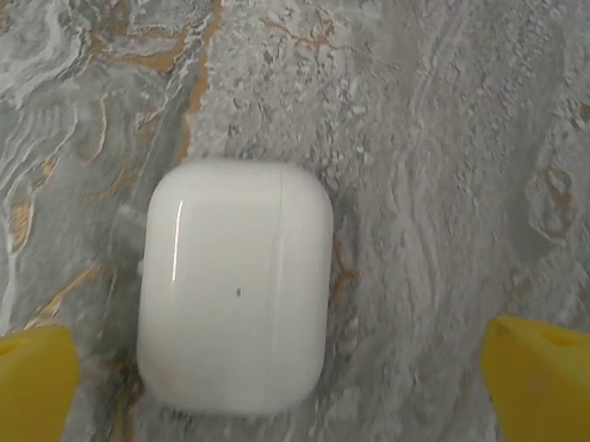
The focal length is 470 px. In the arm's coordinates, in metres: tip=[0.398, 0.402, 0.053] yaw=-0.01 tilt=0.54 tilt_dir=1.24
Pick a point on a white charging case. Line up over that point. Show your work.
White charging case: pixel (238, 238)
Where the gripper would land: (268, 327)
Error right in the image ≈ -0.006 m
Error up in the image ≈ 0.021 m
Image right, in the arm's axes = (cos(yaw), sin(yaw)) = (cos(-0.01), sin(-0.01)) = (1.000, -0.010)
Image up, in the arm's axes = (-sin(yaw), cos(yaw)) = (0.010, 1.000)
Move = error right * image right + error up * image up = -0.006 * (1.000, -0.010) + 0.021 * (0.010, 1.000) = (-0.006, 0.021) m
Goal = tip + move = (0.398, 0.402) + (-0.006, 0.021) = (0.392, 0.423) m
Distance to move = sqrt((-0.006)^2 + 0.021^2) = 0.022 m
Lined up before moving (within 0.02 m)? 0.022 >= 0.02, so no
